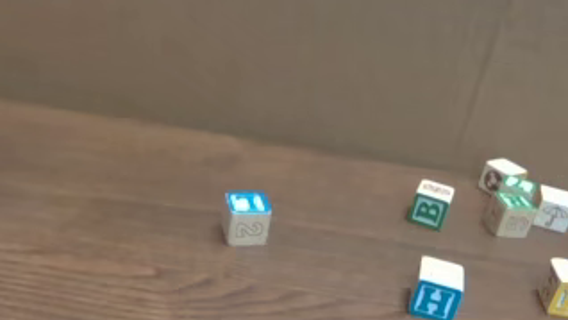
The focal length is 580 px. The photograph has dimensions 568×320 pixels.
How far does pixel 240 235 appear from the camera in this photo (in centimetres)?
43.5

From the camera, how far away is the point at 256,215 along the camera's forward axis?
0.433 metres

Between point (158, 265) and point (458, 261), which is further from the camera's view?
point (458, 261)

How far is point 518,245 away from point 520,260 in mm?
25

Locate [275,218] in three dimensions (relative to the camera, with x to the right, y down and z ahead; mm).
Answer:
(-7, 50, 483)

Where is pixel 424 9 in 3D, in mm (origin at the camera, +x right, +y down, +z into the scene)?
(135, -143, 574)

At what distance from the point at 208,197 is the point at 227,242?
0.075 meters

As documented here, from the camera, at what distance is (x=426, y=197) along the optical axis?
500 millimetres

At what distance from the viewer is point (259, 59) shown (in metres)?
0.617

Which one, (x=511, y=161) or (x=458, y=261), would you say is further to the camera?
(x=511, y=161)

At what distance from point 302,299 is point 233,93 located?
30.3 centimetres

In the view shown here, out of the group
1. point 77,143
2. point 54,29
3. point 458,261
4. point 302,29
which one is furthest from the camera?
point 54,29

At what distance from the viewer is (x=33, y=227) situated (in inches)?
16.63

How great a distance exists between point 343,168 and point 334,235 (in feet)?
0.430

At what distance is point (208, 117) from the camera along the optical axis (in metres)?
0.653

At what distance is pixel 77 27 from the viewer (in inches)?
24.95

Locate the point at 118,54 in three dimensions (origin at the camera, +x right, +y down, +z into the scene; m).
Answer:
(-0.179, -0.113, 0.639)

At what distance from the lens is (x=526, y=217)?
0.508 m

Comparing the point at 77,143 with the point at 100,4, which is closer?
the point at 77,143

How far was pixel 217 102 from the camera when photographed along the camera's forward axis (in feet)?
2.112

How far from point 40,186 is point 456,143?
41.5 centimetres

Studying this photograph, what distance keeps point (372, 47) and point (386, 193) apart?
0.150 m

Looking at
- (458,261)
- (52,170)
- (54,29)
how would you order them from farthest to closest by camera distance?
1. (54,29)
2. (52,170)
3. (458,261)
